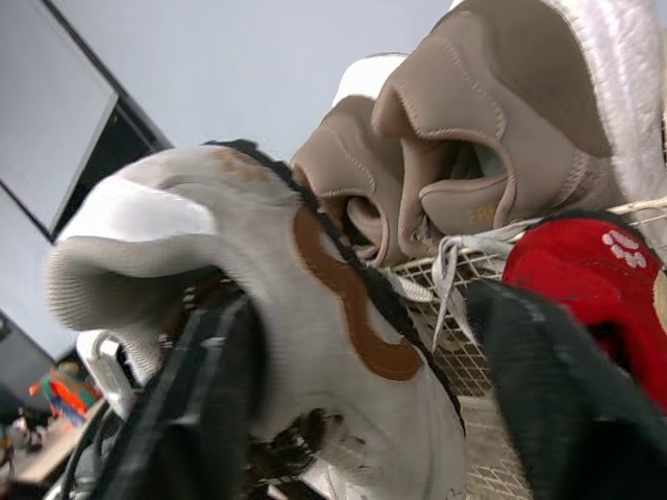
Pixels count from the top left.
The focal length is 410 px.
Input: how far away is the spot at pixel (579, 332) from the red shoe seen at (583, 286)
Tell me briefly.
Output: Estimated: 7.4 cm.
Input: The spot at pixel (455, 483) — depth? Answer in a sentence.
Output: I'd say 12.1 cm.
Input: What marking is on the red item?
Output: It has a pale paw print on it.
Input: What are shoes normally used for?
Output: They are worn on the feet to protect them when walking.
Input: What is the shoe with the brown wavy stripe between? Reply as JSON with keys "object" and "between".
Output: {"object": "shoe with the brown wavy stripe", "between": "the dark gripper fingers"}
Input: How far does the spot at pixel (437, 116) sit from the spot at pixel (231, 201)? Tell me briefly.
Output: Best guess: 10.5 cm.
